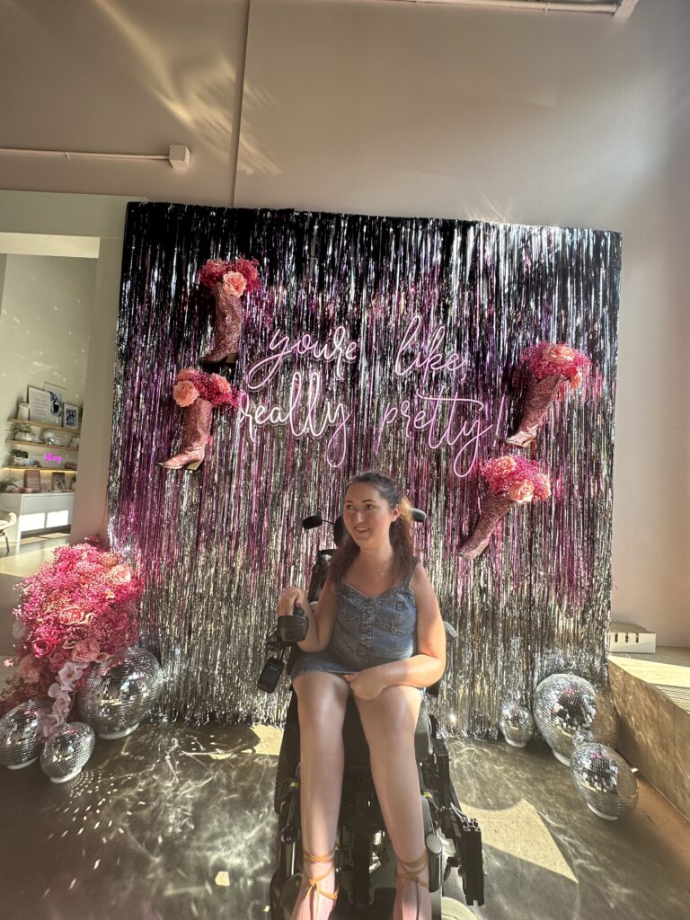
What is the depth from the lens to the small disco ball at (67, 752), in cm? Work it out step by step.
Edges: (87, 724), (49, 780)
Physical size parallel to the image plane ~ 31.2 cm
Apparent size = sqrt((87 - 49)**2 + (780 - 724)**2) = 68 px
Focal length ~ 430 px
Distance = focal length * physical size / apparent size = 430 * 31.2 / 68 = 197.3 cm
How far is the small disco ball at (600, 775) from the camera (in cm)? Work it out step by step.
Edges: (604, 744), (604, 819)
Physical size parallel to the image plane ~ 33.2 cm
Apparent size = 819 - 744 = 75 px
Distance = focal length * physical size / apparent size = 430 * 33.2 / 75 = 190.3 cm
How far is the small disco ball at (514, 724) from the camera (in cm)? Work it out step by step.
Edges: (516, 701), (516, 748)
Physical size parallel to the image plane ~ 25.8 cm
Apparent size = 748 - 701 = 47 px
Distance = focal length * physical size / apparent size = 430 * 25.8 / 47 = 236.0 cm
